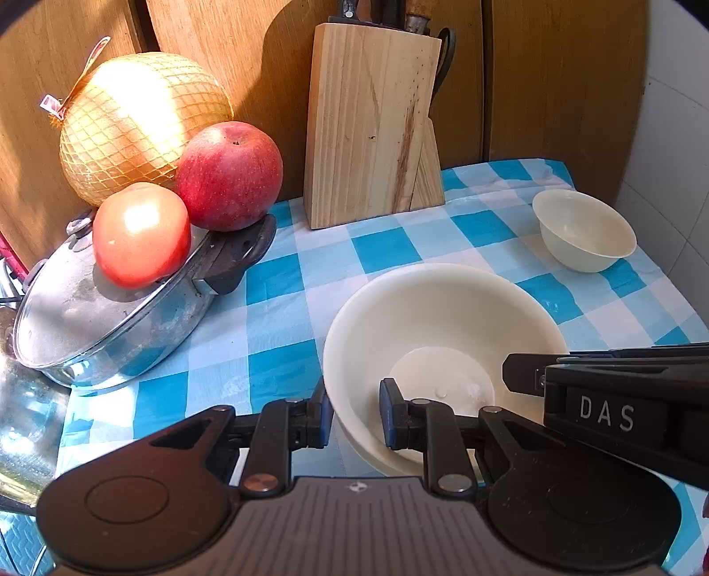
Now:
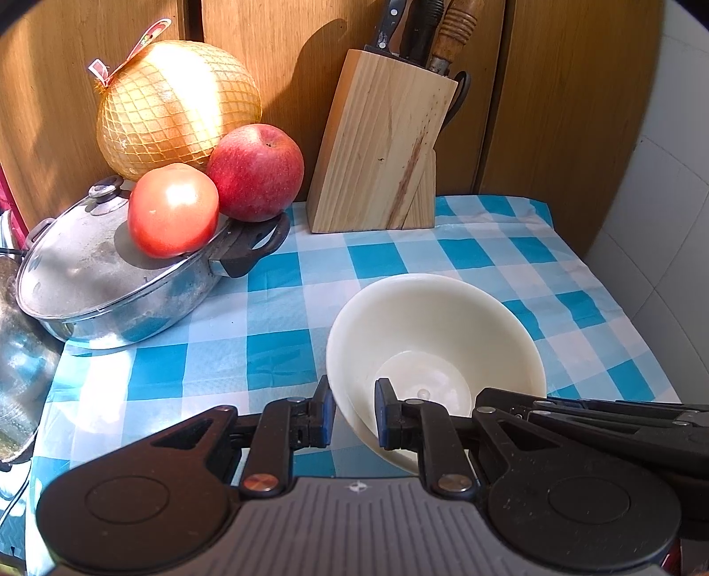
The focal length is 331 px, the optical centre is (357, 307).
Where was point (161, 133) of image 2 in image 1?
[118, 155]
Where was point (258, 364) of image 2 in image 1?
[261, 386]
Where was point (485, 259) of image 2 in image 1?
[506, 231]
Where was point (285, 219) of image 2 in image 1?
[270, 222]
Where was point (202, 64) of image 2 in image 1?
[150, 72]
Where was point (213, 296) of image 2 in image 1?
[210, 316]
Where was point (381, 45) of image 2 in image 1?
[348, 14]
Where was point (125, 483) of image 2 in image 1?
on the gripper
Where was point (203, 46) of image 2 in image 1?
[151, 55]
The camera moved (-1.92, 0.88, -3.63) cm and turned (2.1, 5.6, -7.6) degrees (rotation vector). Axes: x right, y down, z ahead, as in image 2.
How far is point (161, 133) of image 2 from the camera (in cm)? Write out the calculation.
Same point in image 1: (118, 155)
Lens distortion: too large to triangulate
Depth by eye ≈ 19.3 cm
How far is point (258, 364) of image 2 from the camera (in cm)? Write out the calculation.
Same point in image 1: (261, 386)
Lens distortion: small
With the camera's turn undone = (261, 386) rotated by (-2.1, -5.6, 7.6) degrees = (213, 386)
Disparity in x = 213 − 258 = -45 px
Pixels from centre = 213 − 357 = -144 px
Depth = (focal length × move right − pixels from centre × move ahead) ÷ disparity = (331 × (-1.92) − (-144) × (-3.63)) ÷ (-45) = (-635.52 − 522.72) ÷ (-45) = -1158.24 ÷ (-45) = 25.7 cm
